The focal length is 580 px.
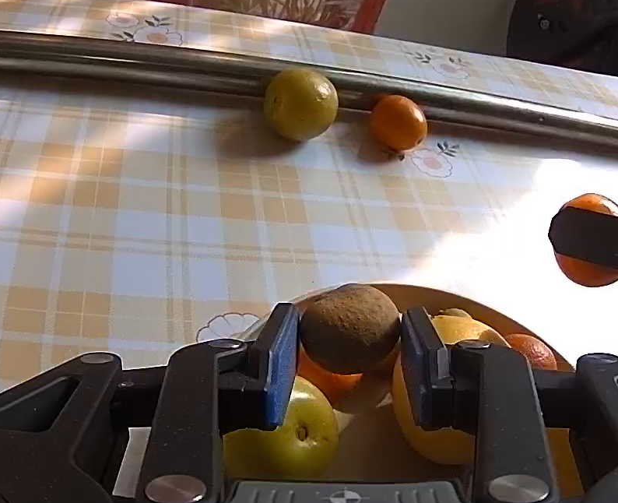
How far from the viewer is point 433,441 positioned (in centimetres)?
21.0

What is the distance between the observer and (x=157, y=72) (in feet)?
1.19

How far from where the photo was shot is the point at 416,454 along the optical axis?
0.24m

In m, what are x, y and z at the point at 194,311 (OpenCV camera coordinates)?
(-0.054, 0.029, 0.270)

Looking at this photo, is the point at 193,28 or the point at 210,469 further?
the point at 193,28

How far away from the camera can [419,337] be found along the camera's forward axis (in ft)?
0.42

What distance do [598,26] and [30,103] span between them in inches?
47.57

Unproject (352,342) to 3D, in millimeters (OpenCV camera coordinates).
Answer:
(11, 23, 142)

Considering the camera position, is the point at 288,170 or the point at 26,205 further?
the point at 288,170

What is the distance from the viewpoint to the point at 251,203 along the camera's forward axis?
1.076ft

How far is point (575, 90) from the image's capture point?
1.899ft

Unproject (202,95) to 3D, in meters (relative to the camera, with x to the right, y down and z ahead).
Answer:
(-0.074, -0.105, 0.383)

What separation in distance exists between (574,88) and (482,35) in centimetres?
110.3

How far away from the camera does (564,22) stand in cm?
123.6

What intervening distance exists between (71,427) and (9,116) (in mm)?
304

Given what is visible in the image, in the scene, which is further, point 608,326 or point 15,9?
point 15,9

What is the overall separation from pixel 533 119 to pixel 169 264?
0.33 metres

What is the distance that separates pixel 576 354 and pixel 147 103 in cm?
30.9

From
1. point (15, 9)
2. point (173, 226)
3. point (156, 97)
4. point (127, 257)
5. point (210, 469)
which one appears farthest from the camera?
point (15, 9)

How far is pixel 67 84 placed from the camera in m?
0.35

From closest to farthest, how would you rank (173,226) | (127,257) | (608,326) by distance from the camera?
(127,257)
(173,226)
(608,326)

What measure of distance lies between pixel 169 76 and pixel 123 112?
0.04m

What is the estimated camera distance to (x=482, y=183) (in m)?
0.40
